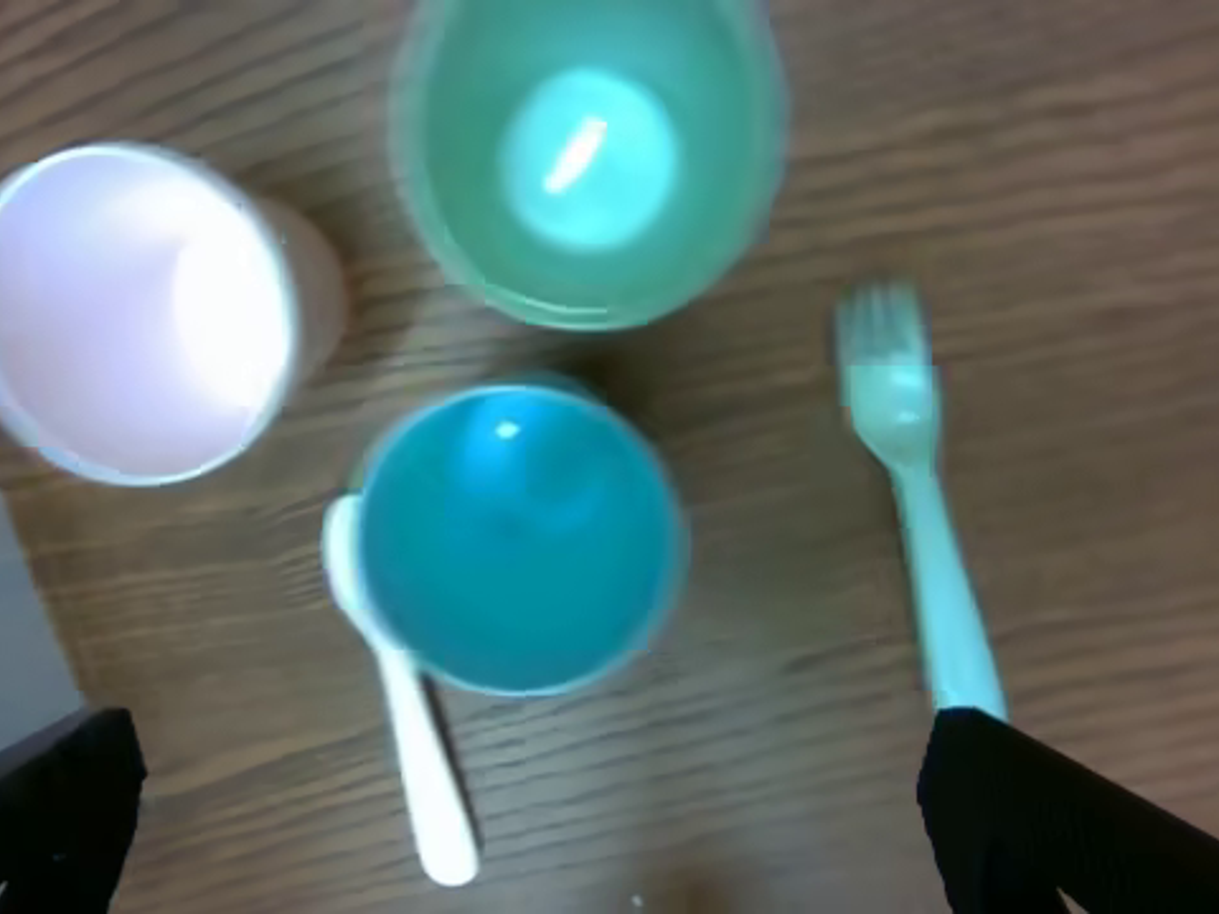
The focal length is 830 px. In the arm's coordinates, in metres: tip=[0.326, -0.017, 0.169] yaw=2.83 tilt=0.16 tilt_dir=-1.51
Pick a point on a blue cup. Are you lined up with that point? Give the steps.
Blue cup: pixel (516, 549)
Spot straight below the gripper: (547, 471)
Error right in the picture ≈ -0.008 m
Error up in the picture ≈ -0.020 m
Picture right, in the arm's axes = (cos(yaw), sin(yaw)) = (cos(2.83), sin(2.83)) = (-0.952, 0.307)
Picture up, in the arm's axes = (-sin(yaw), cos(yaw)) = (-0.307, -0.952)
Move = error right × picture right + error up × picture up = -0.008 × (-0.952, 0.307) + (-0.020) × (-0.307, -0.952) = (0.014, 0.017) m
Goal = tip + move = (0.326, -0.017) + (0.014, 0.017) = (0.340, 0.000) m
Distance to move = √(0.014² + 0.017²) = 0.022 m
Lined up (within 0.02 m)? 0.022 ≥ 0.02, so no
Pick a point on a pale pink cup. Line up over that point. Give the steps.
Pale pink cup: pixel (151, 290)
Spot straight below the gripper: (547, 471)
Error right in the picture ≈ -0.113 m
Error up in the picture ≈ 0.040 m
Picture right, in the arm's axes = (cos(yaw), sin(yaw)) = (cos(2.83), sin(2.83)) = (-0.952, 0.307)
Picture up, in the arm's axes = (-sin(yaw), cos(yaw)) = (-0.307, -0.952)
Move = error right × picture right + error up × picture up = -0.113 × (-0.952, 0.307) + 0.040 × (-0.307, -0.952) = (0.095, -0.073) m
Goal = tip + move = (0.326, -0.017) + (0.095, -0.073) = (0.421, -0.090) m
Distance to move = √(0.095² + (-0.073)²) = 0.120 m
Lined up before moving (within 0.02 m)? 0.120 ≥ 0.02, so no
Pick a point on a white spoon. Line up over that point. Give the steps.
White spoon: pixel (443, 836)
Spot straight below the gripper: (547, 471)
Error right in the picture ≈ -0.039 m
Error up in the picture ≈ -0.161 m
Picture right, in the arm's axes = (cos(yaw), sin(yaw)) = (cos(2.83), sin(2.83)) = (-0.952, 0.307)
Picture up, in the arm's axes = (-sin(yaw), cos(yaw)) = (-0.307, -0.952)
Move = error right × picture right + error up × picture up = -0.039 × (-0.952, 0.307) + (-0.161) × (-0.307, -0.952) = (0.087, 0.141) m
Goal = tip + move = (0.326, -0.017) + (0.087, 0.141) = (0.413, 0.124) m
Distance to move = √(0.087² + 0.141²) = 0.166 m
Lined up before moving (within 0.02 m)? 0.166 ≥ 0.02, so no
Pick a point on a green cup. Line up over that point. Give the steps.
Green cup: pixel (590, 110)
Spot straight below the gripper: (547, 471)
Error right in the picture ≈ 0.009 m
Error up in the picture ≈ 0.090 m
Picture right, in the arm's axes = (cos(yaw), sin(yaw)) = (cos(2.83), sin(2.83)) = (-0.952, 0.307)
Picture up, in the arm's axes = (-sin(yaw), cos(yaw)) = (-0.307, -0.952)
Move = error right × picture right + error up × picture up = 0.009 × (-0.952, 0.307) + 0.090 × (-0.307, -0.952) = (-0.036, -0.083) m
Goal = tip + move = (0.326, -0.017) + (-0.036, -0.083) = (0.290, -0.100) m
Distance to move = √((-0.036)² + (-0.083)²) = 0.090 m
Lined up before moving (within 0.02 m)? 0.090 ≥ 0.02, so no
